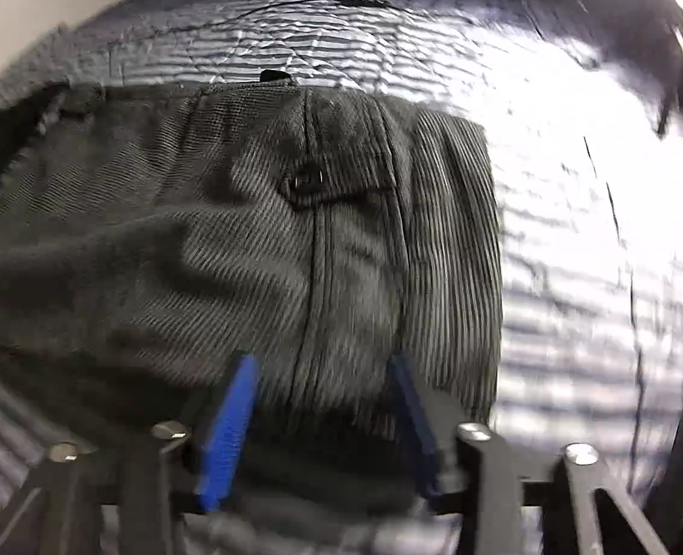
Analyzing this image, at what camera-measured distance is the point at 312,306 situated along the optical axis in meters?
0.158

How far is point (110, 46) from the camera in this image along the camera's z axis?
0.393 meters

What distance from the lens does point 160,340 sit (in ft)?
0.489

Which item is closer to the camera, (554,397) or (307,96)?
(554,397)

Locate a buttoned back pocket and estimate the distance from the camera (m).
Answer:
(307, 184), 0.195 m

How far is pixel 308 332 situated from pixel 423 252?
6.8cm

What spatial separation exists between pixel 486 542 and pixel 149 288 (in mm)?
168

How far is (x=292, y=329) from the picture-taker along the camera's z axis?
0.501 ft

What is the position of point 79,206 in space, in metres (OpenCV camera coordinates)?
(-0.183, -0.048, 0.209)

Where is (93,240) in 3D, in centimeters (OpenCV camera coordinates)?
(-13.4, -1.9, 16.7)

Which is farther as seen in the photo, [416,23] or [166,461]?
[416,23]

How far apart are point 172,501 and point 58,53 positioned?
0.728m

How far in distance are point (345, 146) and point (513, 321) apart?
0.135 m

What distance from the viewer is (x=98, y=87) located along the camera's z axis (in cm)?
26.8

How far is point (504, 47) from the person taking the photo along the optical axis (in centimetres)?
34.6

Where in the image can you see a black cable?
(361, 2)

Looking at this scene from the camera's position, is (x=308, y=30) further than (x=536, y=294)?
Yes

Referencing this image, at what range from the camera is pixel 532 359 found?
17.2 centimetres

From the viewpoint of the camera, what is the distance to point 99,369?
5.98 inches
